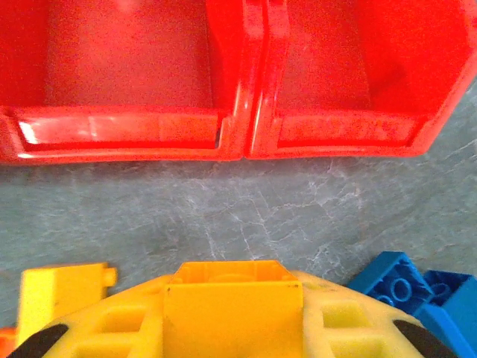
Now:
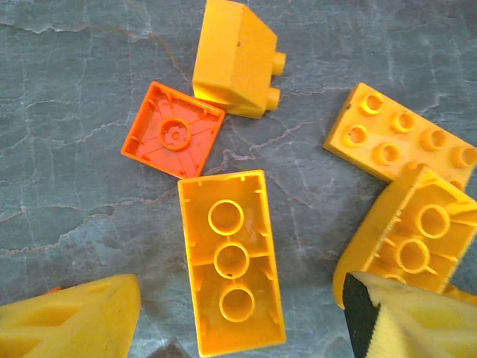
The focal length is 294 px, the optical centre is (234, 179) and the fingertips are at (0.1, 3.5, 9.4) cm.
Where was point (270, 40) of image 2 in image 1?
[93, 270]
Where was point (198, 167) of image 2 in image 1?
out of view
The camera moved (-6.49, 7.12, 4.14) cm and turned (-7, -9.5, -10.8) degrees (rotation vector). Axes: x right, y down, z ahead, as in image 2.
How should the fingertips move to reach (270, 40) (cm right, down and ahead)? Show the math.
Match in image 1: (93, 270)
Lens distortion: small
Without the rotation = (93, 270) rotated by (7, 9.5, 10.8) degrees = (142, 207)
Parallax in y = 207 - 40 = 167 px
Pixels from centre = 207 - 179 = 28 px
Depth = (focal length * move down - pixels from centre * move ahead) / parallax = (294 * 7.12 - 28 * 4.14) / 167 = (2093.28 - 115.92) / 167 = 1977.36 / 167 = 11.8 cm
Right of the camera = (x - centre x) * depth / focal length = (270 - 234) * 11.8 / 294 = 1.4 cm
Down from the camera = (y - centre y) * depth / focal length = (40 - 179) * 11.8 / 294 = -5.6 cm
Offset = (right, down, depth) - fingertips = (1.4, -5.6, 11.8) - (0.1, 3.5, 9.4) = (1.3, -9.1, 2.4) cm
Between the fingers? no
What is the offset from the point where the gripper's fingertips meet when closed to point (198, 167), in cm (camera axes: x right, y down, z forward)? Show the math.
Match in image 1: out of view, so can't triangulate
Depth by eye ≈ 11.9 cm
Right of the camera = (x - centre x) * depth / focal length = (198 - 234) * 11.9 / 294 = -1.5 cm
Down from the camera = (y - centre y) * depth / focal length = (167 - 179) * 11.9 / 294 = -0.5 cm
Offset = (right, down, depth) - fingertips = (-1.5, -0.5, 11.9) - (0.1, 3.5, 9.4) = (-1.6, -4.0, 2.5) cm
Between the fingers? no
